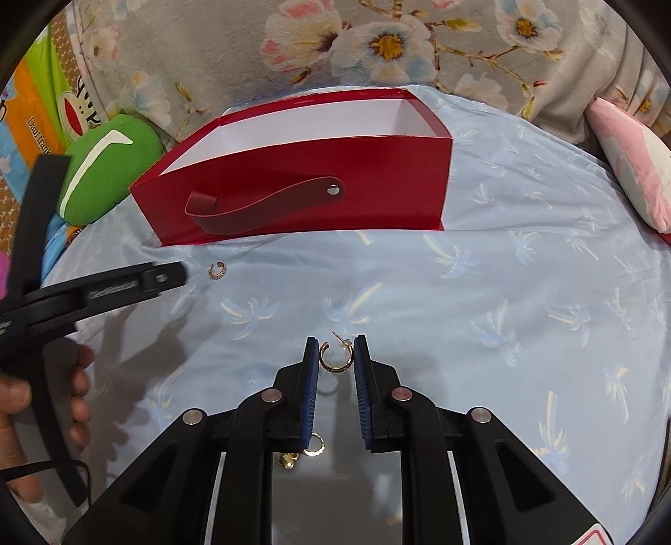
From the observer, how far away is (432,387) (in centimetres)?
13.9

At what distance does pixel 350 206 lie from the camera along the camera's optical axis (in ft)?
0.712

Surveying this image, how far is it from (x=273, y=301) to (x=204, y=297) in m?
0.068

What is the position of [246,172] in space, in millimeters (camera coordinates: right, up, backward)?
(-76, 92, -194)

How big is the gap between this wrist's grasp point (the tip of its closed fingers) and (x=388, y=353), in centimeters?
4.3

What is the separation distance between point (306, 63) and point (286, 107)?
181 millimetres

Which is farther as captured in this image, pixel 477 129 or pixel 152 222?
pixel 477 129

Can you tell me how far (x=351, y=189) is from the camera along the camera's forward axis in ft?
0.666

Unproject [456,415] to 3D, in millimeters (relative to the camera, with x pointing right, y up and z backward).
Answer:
(39, -43, -70)

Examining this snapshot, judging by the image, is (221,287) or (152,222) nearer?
(221,287)

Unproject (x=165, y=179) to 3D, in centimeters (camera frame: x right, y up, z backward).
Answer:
(-16.6, 9.9, -19.7)

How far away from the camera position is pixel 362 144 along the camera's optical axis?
0.171 metres

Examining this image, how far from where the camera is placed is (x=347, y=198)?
21.1 cm

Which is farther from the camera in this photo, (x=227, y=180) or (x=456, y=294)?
(x=227, y=180)

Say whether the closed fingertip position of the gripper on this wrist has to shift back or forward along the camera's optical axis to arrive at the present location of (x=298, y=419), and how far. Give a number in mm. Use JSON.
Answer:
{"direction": "back", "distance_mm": 58}

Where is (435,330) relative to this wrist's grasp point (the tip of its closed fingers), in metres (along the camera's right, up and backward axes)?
(0.064, 0.004, -0.034)

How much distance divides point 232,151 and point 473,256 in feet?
1.420

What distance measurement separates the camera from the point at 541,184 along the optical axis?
0.894 ft

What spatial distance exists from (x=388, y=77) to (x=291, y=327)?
1.748 feet

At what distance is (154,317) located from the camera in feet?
0.654

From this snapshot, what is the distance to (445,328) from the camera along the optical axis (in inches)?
6.40

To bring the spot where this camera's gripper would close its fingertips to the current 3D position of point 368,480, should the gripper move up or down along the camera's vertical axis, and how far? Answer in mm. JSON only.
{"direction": "down", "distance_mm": 69}

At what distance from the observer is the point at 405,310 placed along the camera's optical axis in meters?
0.176

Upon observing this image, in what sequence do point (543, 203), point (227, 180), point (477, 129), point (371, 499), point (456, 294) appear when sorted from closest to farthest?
point (371, 499)
point (456, 294)
point (227, 180)
point (543, 203)
point (477, 129)

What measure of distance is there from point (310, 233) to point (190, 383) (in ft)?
0.527

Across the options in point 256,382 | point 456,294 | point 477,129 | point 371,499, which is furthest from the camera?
point 477,129

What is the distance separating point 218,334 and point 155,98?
663 mm
